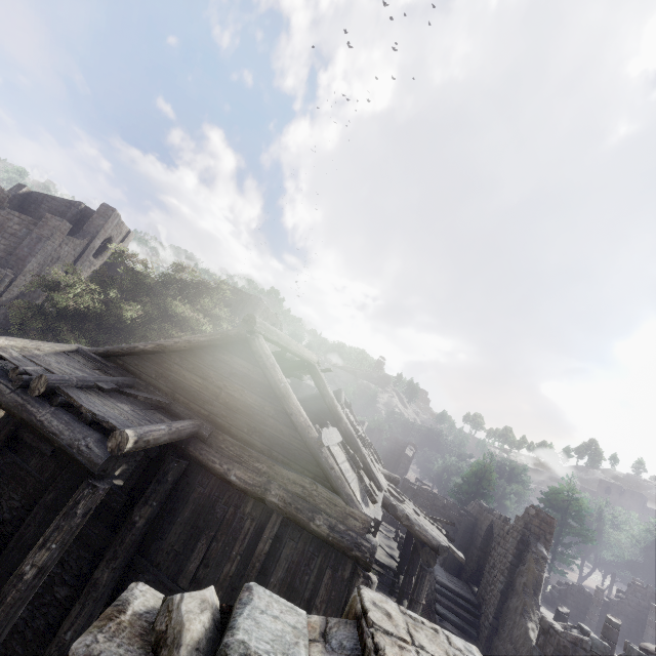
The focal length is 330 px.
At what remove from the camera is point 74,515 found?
538cm

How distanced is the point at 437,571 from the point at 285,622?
23090 millimetres

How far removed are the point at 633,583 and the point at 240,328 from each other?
125ft

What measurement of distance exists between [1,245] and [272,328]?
29466 millimetres

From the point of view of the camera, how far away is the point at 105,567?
6.68 meters

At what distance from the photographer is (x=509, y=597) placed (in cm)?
1551

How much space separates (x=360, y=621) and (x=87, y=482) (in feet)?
16.9

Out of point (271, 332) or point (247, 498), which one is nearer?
point (247, 498)

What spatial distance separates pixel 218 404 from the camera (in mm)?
8102

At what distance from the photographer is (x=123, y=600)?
8.46ft

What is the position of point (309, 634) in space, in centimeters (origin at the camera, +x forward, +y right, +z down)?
(263, -15, 246)

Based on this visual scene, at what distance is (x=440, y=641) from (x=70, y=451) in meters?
6.24

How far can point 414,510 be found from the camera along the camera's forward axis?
472 inches

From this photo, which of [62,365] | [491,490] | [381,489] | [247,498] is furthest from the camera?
[491,490]

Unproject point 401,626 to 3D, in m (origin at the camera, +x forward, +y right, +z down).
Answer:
(2.83, 0.63, 2.58)

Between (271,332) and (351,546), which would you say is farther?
(271,332)

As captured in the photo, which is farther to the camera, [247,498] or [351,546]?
[247,498]

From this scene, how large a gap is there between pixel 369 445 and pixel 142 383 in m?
12.1

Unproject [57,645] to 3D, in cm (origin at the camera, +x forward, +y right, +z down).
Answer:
(625, -515, 605)

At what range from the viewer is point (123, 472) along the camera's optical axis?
12984mm

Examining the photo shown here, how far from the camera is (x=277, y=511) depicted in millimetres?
6973

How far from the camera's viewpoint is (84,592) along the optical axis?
6555mm

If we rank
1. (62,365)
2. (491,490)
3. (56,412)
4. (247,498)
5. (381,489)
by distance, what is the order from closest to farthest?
(56,412) < (247,498) < (62,365) < (381,489) < (491,490)
